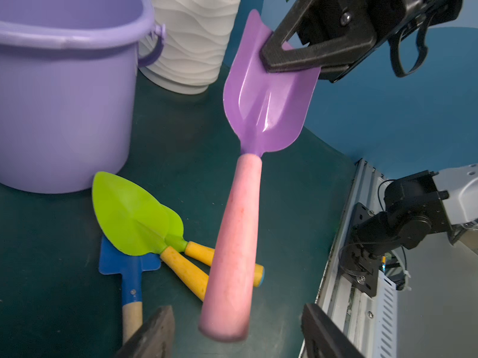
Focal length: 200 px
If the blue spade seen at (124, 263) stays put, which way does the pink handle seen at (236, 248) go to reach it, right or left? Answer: Left
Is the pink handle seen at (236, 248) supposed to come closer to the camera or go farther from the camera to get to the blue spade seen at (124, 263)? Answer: Farther
